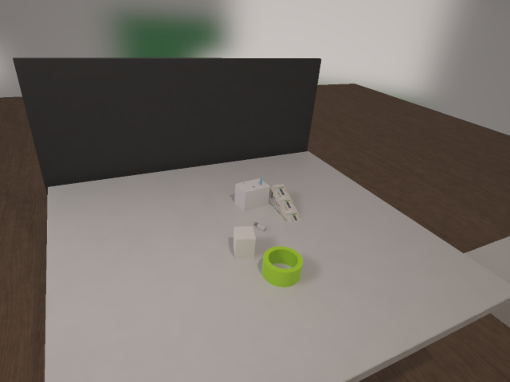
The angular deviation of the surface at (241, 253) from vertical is 0°.
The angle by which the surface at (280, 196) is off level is 25°.
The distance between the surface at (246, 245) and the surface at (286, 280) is 5.7 inches.
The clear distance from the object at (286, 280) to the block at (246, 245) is 1.5 inches.
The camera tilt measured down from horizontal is 29°.
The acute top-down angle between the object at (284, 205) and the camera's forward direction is 28°.
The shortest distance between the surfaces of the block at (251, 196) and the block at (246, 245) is 6.9 inches.
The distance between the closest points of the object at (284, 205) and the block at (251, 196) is 0.4 inches.
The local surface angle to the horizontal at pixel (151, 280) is 0°.
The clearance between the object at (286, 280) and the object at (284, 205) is 7.5 inches.
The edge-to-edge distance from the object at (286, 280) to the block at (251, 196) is 10.0 inches.
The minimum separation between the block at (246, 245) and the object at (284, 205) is 6.7 inches.
